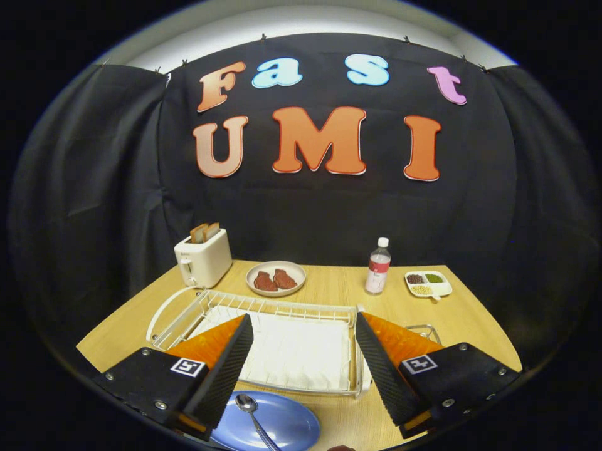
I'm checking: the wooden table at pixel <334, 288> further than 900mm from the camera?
no

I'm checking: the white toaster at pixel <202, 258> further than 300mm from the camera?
yes

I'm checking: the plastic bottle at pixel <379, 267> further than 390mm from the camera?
yes

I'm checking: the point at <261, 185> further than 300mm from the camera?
yes

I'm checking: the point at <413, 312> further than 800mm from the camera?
no

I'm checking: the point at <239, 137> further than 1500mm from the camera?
no

